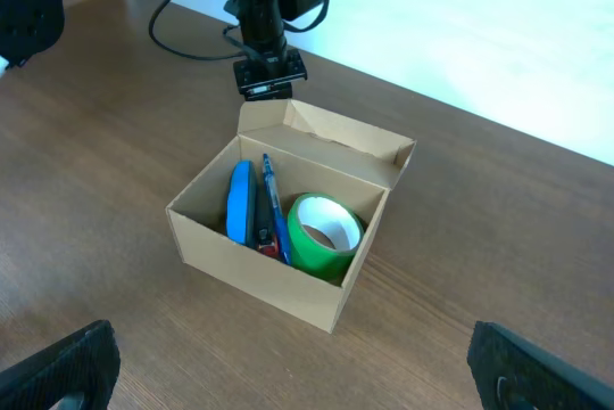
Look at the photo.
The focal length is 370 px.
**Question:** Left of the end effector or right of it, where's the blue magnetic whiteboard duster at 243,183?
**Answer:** Left

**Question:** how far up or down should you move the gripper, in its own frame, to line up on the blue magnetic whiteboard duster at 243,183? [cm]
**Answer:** Down: 8.5 centimetres

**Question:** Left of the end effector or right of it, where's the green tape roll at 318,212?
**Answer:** Right

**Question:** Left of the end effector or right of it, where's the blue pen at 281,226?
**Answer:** Left

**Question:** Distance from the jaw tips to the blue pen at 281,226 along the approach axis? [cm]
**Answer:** 27.9 centimetres

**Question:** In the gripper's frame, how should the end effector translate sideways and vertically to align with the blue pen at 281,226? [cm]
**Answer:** Left: 1.9 centimetres, down: 11.6 centimetres

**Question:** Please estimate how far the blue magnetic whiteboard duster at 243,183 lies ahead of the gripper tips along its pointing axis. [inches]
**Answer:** 12.7 inches

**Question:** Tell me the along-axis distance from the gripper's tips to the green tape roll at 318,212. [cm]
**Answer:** 32.5 centimetres

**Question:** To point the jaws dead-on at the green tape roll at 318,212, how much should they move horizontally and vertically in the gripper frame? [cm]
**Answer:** Right: 2.4 centimetres, down: 12.1 centimetres

